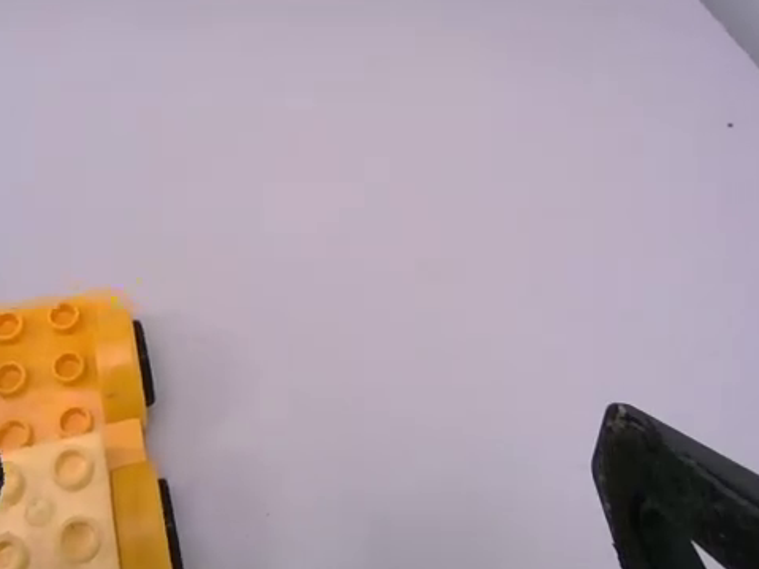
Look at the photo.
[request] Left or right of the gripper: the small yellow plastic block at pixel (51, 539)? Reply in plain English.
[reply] Horizontally, the small yellow plastic block at pixel (51, 539) is offset from the gripper to the left.
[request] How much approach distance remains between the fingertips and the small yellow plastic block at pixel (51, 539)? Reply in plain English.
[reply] The gripper's remaining advance to be level with the small yellow plastic block at pixel (51, 539) is 23 mm.
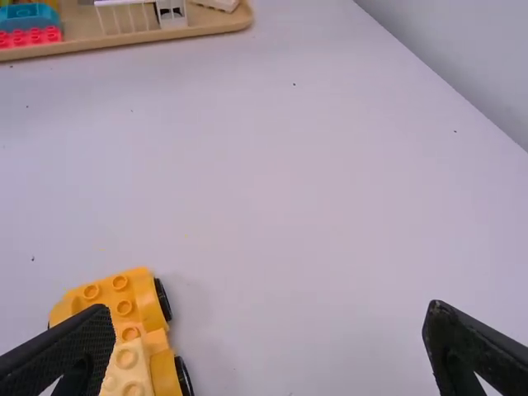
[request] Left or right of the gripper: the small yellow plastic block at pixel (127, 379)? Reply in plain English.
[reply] Horizontally, the small yellow plastic block at pixel (127, 379) is offset from the gripper to the left.
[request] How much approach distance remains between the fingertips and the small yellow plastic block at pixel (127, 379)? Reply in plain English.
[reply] The gripper's remaining advance to be level with the small yellow plastic block at pixel (127, 379) is 27 mm.
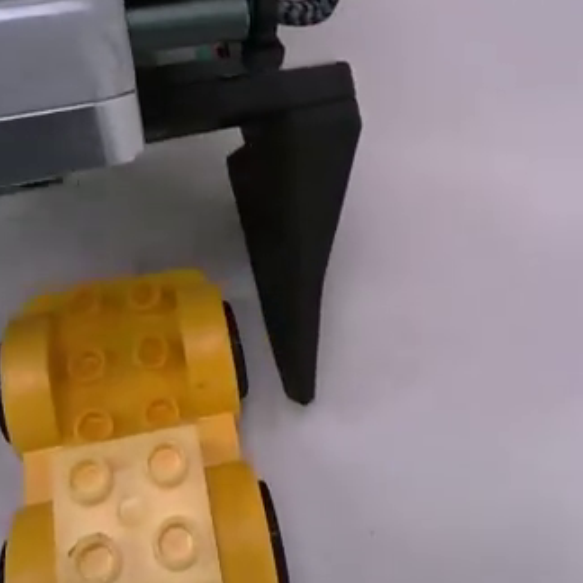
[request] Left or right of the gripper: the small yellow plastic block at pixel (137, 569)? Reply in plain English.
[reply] Horizontally, the small yellow plastic block at pixel (137, 569) is offset from the gripper to the left.
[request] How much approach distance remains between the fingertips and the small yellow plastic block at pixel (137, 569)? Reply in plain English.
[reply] The gripper's remaining advance to be level with the small yellow plastic block at pixel (137, 569) is 22 mm.
